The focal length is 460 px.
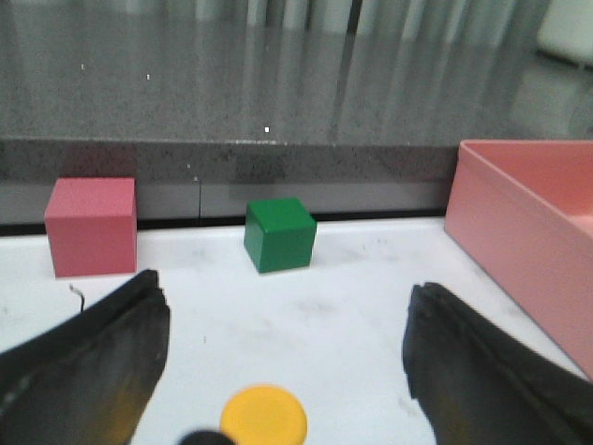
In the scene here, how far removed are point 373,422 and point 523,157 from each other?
0.333 meters

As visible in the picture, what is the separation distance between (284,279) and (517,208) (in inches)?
8.21

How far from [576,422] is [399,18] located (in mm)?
1129

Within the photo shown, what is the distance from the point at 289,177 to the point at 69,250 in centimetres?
20.1

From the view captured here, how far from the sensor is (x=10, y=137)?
1.181 feet

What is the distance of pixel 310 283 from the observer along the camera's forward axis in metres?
0.404

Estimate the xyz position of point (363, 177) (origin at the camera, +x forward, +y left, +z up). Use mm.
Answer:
(469, -69, 46)

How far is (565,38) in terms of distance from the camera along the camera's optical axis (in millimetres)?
993

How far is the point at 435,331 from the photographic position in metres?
0.099

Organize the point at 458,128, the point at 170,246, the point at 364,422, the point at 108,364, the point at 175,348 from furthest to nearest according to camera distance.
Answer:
the point at 458,128 > the point at 170,246 > the point at 175,348 > the point at 364,422 > the point at 108,364

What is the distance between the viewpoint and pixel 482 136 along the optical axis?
513 mm

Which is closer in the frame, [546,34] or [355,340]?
[355,340]

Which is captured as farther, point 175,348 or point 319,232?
point 319,232

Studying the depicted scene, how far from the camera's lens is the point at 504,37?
1143 millimetres

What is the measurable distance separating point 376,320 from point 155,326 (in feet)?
0.954

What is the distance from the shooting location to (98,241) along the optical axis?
356mm

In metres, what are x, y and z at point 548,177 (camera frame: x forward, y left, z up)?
(0.517, -0.282, 0.051)

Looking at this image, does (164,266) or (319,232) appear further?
(319,232)

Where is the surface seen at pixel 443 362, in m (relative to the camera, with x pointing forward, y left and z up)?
(0.095, -0.030, -0.028)

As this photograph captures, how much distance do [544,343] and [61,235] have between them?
1.266 ft

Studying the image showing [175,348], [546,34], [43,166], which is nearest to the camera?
[175,348]

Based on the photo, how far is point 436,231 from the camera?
50.4 centimetres

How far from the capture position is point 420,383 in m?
0.105
